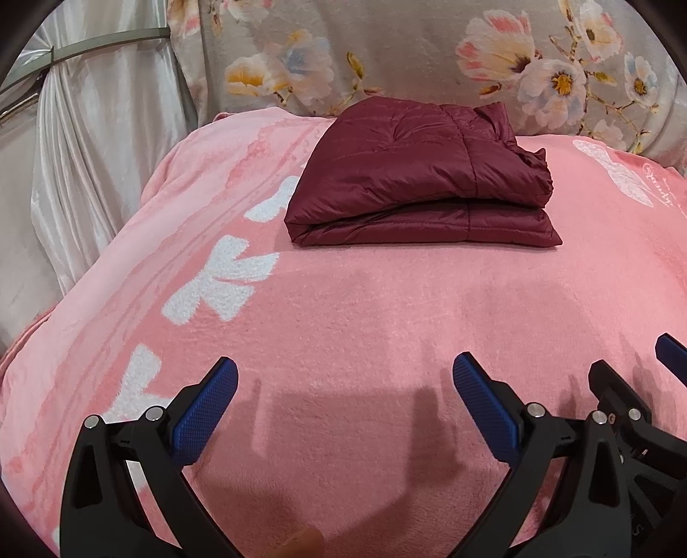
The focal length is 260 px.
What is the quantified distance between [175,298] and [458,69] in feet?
2.013

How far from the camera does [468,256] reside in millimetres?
195

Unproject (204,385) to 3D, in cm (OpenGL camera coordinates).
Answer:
(-5.2, -4.0, -8.3)

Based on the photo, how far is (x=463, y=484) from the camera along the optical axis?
0.084 m

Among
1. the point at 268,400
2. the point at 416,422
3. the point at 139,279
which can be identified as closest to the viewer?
the point at 416,422

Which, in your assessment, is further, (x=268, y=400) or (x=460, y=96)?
(x=460, y=96)

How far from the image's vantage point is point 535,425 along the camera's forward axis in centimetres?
5.4

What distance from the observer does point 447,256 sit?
0.656ft

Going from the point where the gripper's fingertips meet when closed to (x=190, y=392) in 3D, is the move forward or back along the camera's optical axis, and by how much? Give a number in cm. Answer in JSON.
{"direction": "back", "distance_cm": 5.2}

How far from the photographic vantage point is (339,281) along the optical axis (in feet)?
0.649

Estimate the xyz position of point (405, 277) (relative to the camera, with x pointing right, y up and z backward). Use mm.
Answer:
(45, 2, -190)

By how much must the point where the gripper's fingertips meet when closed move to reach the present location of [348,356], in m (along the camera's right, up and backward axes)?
(0.003, -0.010, -0.019)

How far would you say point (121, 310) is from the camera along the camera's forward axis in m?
0.210

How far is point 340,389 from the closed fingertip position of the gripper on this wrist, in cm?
2.5

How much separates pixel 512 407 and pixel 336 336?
11.3 centimetres

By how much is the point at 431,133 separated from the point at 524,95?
1.353ft

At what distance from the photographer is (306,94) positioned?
530mm

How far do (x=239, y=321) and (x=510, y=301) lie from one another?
19.3 centimetres

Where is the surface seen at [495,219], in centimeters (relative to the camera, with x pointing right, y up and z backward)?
(12.4, 4.9, -18.6)

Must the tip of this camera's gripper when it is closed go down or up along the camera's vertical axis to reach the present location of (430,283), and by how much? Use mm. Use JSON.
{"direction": "up", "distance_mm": 32}

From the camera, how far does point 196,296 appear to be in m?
0.207

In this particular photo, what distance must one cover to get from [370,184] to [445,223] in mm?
67

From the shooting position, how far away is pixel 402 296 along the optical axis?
17.8 cm

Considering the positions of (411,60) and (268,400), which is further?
(411,60)

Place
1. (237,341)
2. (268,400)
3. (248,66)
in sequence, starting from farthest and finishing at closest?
(248,66)
(237,341)
(268,400)

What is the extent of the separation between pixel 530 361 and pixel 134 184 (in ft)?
2.236

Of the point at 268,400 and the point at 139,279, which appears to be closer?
the point at 268,400
